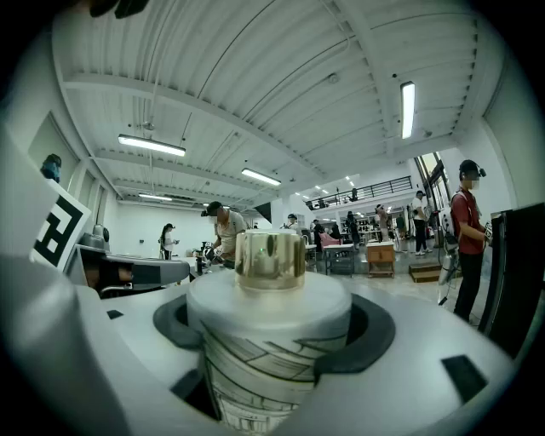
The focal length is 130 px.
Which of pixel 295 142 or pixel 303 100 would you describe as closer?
pixel 303 100

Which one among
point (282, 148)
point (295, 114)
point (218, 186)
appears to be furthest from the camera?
point (218, 186)

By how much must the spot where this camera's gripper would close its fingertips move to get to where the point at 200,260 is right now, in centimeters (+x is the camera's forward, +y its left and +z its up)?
(108.0, 72.3, -40.8)

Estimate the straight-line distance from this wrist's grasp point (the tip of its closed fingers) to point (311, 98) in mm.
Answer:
2015

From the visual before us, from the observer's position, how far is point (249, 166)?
2.961 m

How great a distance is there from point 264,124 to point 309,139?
34.38 inches

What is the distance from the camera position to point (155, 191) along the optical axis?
321.4 centimetres

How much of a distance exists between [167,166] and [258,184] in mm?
2559

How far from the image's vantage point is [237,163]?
109.07 inches

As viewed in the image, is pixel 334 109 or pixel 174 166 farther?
pixel 174 166

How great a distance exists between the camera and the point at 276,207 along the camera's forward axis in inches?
187.50

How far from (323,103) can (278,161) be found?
1.592 metres

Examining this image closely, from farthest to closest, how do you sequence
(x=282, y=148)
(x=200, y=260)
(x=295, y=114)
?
(x=282, y=148), (x=295, y=114), (x=200, y=260)

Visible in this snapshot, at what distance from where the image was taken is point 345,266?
2.807 metres

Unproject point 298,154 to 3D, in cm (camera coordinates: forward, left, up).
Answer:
(256.2, -57.5, 130.2)

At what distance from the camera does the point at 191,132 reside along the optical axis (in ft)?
5.481

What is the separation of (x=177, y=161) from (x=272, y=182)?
2.303 metres

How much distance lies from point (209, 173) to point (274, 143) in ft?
6.173

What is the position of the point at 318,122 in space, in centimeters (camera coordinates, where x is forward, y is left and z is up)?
(168.1, -74.0, 145.8)

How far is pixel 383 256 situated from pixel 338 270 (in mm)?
1150

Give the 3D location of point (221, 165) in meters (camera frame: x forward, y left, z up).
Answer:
(2.800, 1.166, 1.172)

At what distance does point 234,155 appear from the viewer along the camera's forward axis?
2.471 metres

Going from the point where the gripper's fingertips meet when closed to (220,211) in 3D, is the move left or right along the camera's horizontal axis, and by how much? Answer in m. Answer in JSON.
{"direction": "left", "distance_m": 0.595}

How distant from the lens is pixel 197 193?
4.169 m

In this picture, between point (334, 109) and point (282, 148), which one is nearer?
point (334, 109)

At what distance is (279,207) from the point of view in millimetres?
4663

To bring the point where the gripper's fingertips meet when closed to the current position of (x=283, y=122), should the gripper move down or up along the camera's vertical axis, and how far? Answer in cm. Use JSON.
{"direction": "up", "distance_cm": 147.3}
